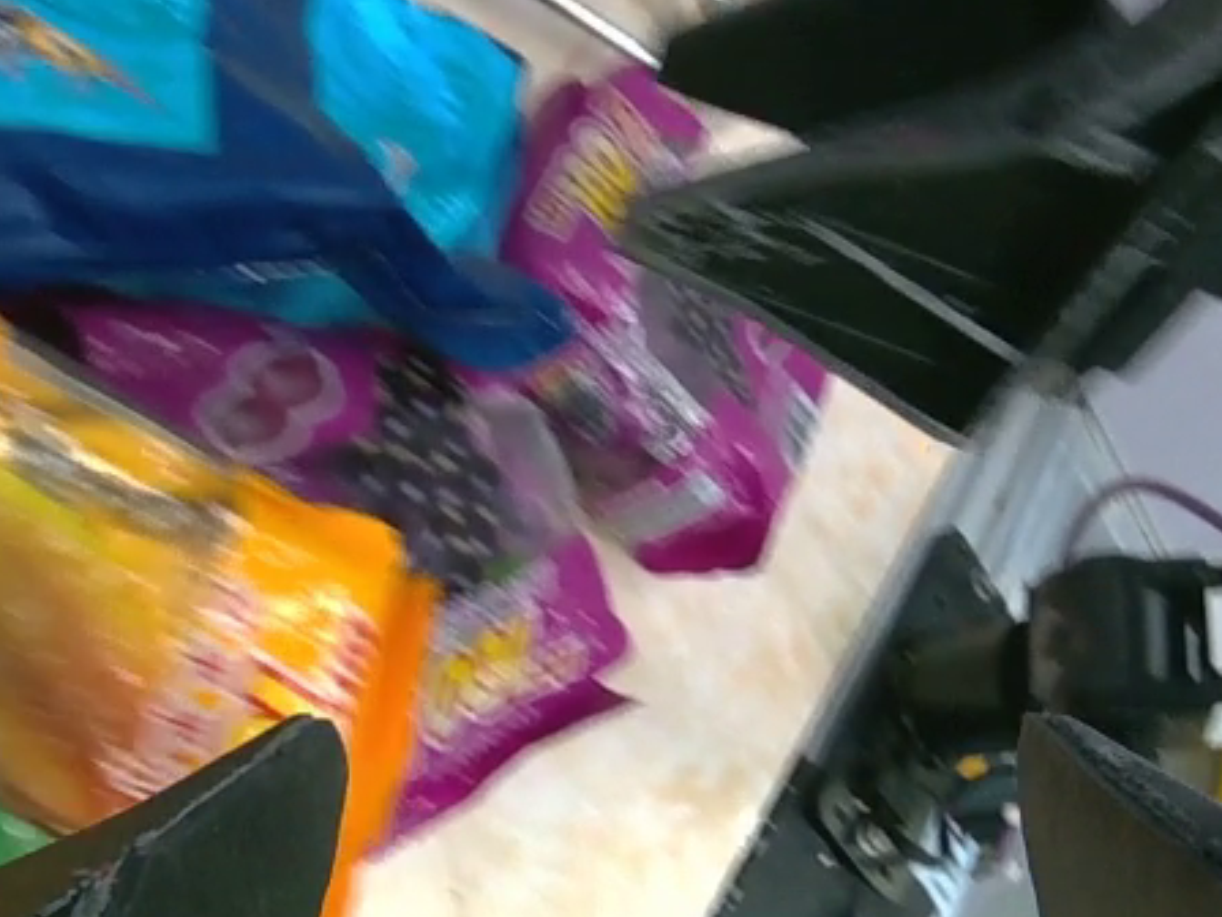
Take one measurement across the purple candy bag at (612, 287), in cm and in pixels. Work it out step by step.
Real span ~ 17.5 cm
Edges: (532, 122), (749, 566)
Span in pixels = sqrt((749 - 532)**2 + (566 - 122)**2) = 494 px
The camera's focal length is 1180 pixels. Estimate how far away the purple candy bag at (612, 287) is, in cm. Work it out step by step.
Distance from the camera = focal length * real span / span in pixels = 1180 * 17.5 / 494 = 41.8 cm
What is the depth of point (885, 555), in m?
0.593
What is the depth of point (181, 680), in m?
0.217
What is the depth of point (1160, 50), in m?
0.169
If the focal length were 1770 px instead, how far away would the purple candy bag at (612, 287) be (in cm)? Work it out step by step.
Distance from the camera = focal length * real span / span in pixels = 1770 * 17.5 / 494 = 62.7 cm
